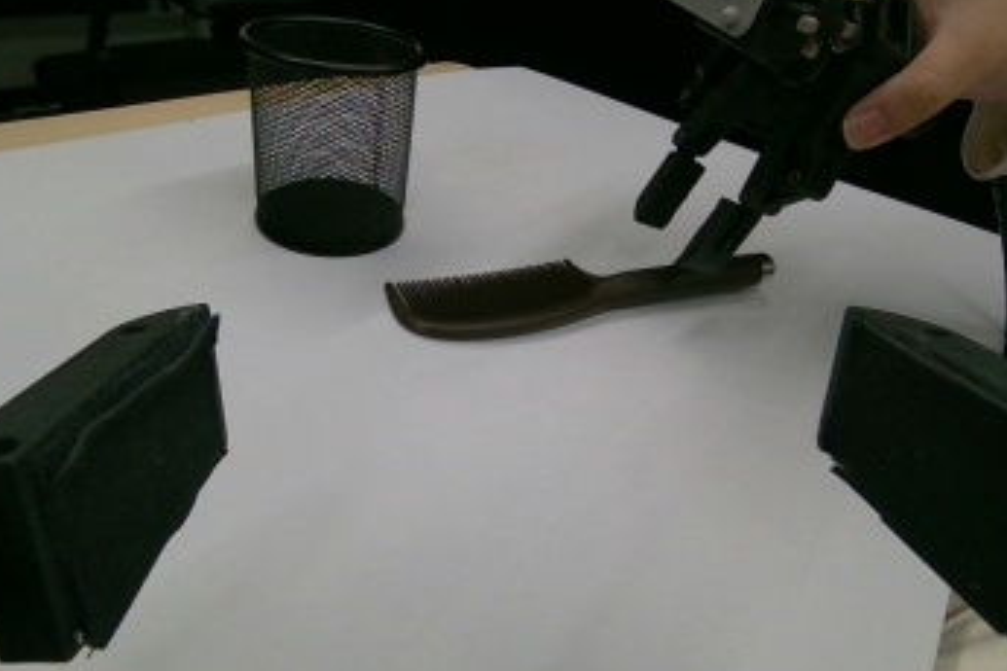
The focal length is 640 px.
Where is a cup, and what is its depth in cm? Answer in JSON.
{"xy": [325, 176], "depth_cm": 30.7}
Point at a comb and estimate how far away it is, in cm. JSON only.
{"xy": [515, 301], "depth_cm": 31.3}
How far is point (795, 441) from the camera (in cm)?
27.3
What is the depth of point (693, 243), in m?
0.310
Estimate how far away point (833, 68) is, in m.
0.258
